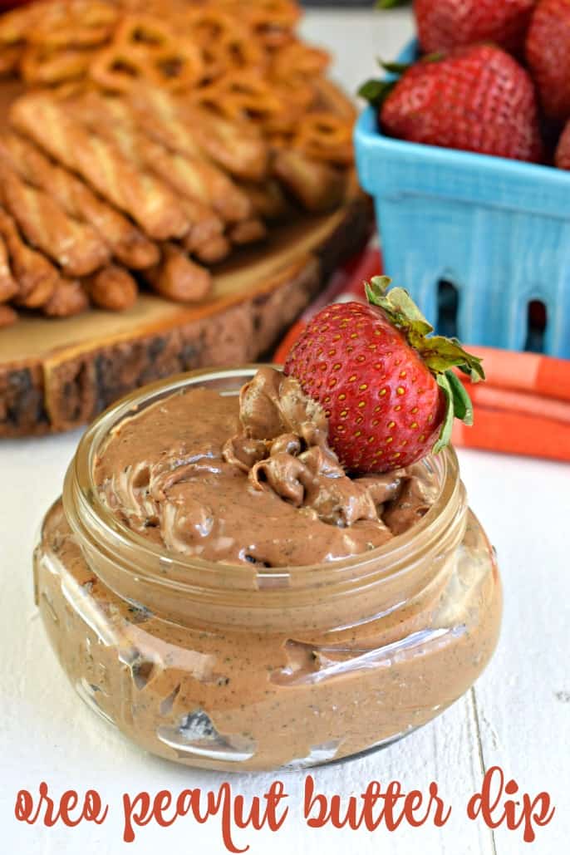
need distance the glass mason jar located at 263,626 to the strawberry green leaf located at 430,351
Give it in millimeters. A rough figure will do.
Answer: 69 millimeters
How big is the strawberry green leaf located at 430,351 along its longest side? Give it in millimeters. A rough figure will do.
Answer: 36 millimeters
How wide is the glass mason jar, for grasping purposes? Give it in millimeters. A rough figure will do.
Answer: 92 millimeters
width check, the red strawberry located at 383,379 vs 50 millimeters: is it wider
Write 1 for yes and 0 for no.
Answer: 0
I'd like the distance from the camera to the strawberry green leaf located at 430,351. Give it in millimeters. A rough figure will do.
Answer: 355 millimeters
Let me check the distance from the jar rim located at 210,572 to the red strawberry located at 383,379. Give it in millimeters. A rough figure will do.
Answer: 54 millimeters
